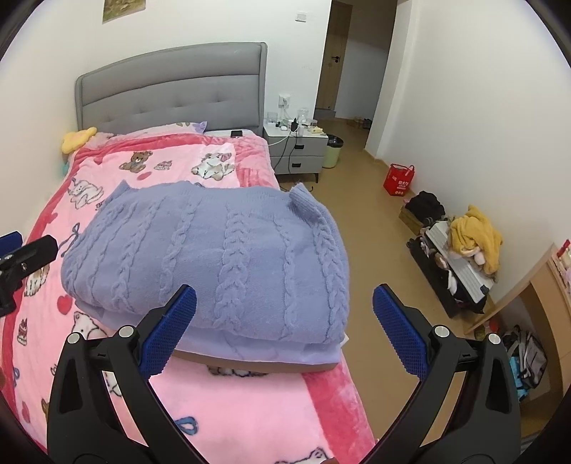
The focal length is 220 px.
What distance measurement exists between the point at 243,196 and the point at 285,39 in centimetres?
162.4

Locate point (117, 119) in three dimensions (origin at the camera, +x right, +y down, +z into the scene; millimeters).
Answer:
(-1219, -780, 1100)

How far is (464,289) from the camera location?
0.922 meters

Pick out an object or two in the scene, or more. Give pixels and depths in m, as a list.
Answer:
- green bin [332,152]: 1.901 m

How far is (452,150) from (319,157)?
1.144 metres

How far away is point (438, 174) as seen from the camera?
1517mm

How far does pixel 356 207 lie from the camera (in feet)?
5.424

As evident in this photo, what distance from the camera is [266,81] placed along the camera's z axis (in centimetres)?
146.1

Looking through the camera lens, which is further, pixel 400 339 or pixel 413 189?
pixel 413 189

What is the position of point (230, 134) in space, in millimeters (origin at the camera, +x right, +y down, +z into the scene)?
(-370, -619, 1358)

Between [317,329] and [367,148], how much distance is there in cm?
256.3

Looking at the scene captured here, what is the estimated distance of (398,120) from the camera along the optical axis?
187.0cm

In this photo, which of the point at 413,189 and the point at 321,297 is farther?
the point at 413,189

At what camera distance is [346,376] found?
0.402m

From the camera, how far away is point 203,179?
885 mm

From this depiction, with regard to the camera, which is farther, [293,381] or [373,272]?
[373,272]

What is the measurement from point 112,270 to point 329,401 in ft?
1.556

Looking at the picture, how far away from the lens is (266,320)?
23.9 centimetres
